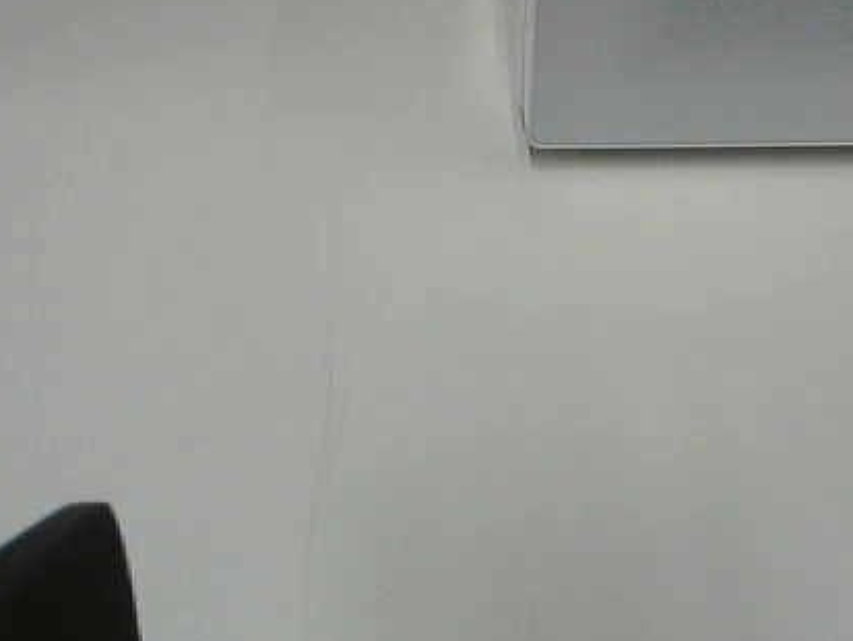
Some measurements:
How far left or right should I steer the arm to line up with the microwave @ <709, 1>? Roughly 8.7 cm right for the microwave @ <709, 1>.
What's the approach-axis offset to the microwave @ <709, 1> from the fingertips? Approx. 39.8 cm.
